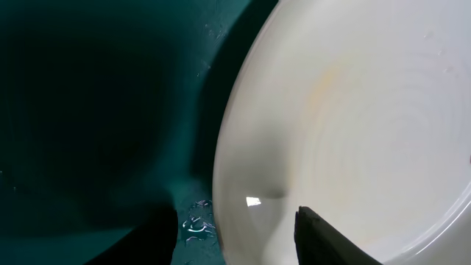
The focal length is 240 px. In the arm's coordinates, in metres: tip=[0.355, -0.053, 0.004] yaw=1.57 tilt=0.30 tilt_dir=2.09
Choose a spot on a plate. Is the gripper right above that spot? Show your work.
Plate: pixel (344, 142)
Spot straight below the gripper: (229, 207)
Offset right in the image ≈ 0.056 m
Offset up in the image ≈ 0.023 m
Image right, in the arm's axes = (cos(yaw), sin(yaw)) = (cos(1.57), sin(1.57)) = (0.001, 1.000)
Image up, in the arm's axes = (-sin(yaw), cos(yaw)) = (-1.000, 0.001)
Move = offset right × image right + offset up × image up = 0.056 × (0.001, 1.000) + 0.023 × (-1.000, 0.001) = (-0.023, 0.056) m
New position = tip + move = (0.355, -0.053) + (-0.023, 0.056) = (0.332, 0.003) m
Distance to move = √((-0.023)² + 0.056²) = 0.061 m
Lined up (within 0.02 m)? 0.061 ≥ 0.02, so no
